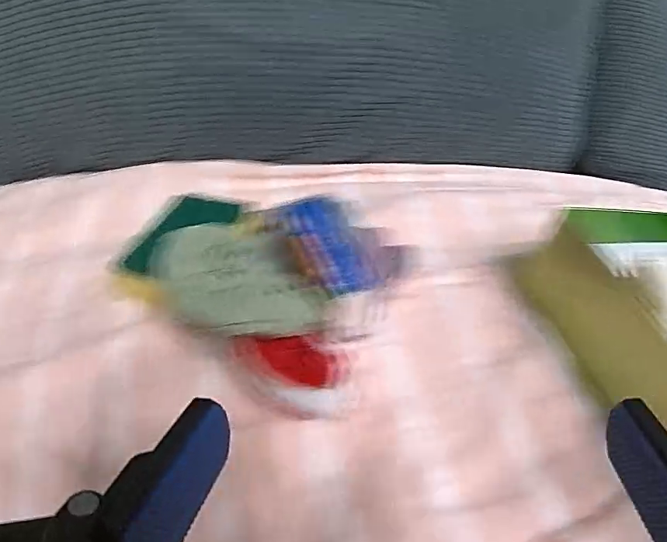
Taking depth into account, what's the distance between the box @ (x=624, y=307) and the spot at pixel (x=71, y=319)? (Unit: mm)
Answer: Just about 345 millimeters.
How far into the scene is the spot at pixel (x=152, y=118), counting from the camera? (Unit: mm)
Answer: About 367 millimeters.
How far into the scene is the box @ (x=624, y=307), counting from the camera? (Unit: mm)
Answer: 237 millimeters from the camera.
